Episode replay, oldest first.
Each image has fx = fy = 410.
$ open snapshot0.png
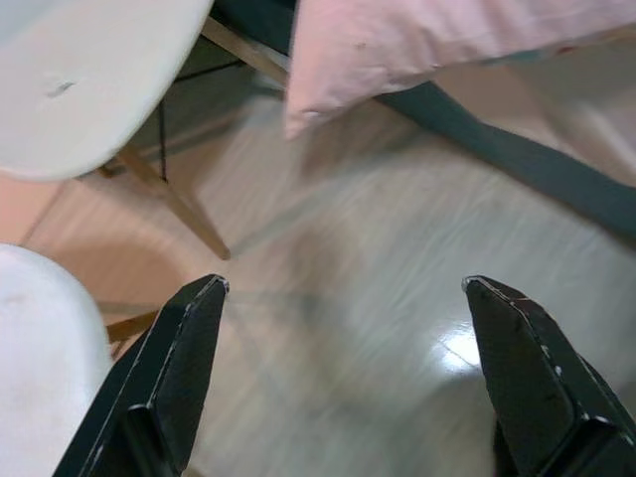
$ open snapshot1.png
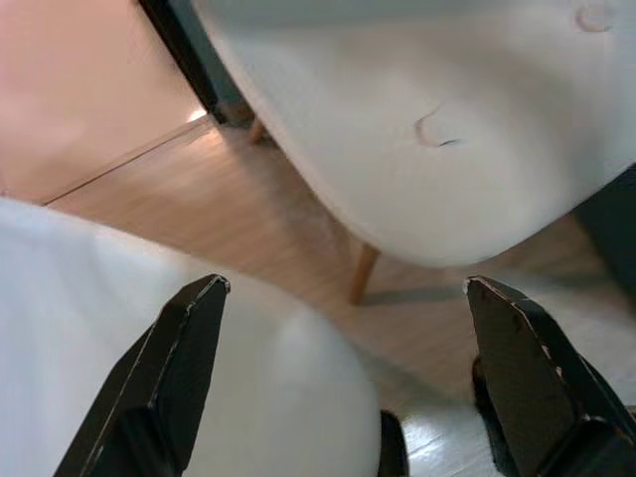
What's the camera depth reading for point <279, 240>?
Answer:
0.806 meters.
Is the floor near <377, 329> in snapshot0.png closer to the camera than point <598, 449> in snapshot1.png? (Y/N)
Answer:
N.
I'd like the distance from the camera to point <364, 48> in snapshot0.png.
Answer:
0.302 meters.
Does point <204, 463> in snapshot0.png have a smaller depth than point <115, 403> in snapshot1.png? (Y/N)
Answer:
N.
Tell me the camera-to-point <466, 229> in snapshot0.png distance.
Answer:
0.684 meters.
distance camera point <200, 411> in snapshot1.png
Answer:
0.087 meters.
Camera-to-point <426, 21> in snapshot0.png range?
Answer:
0.281 meters.
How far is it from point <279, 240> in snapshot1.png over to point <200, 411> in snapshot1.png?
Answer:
0.722 meters.
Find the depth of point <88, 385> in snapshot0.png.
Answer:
0.353 meters.
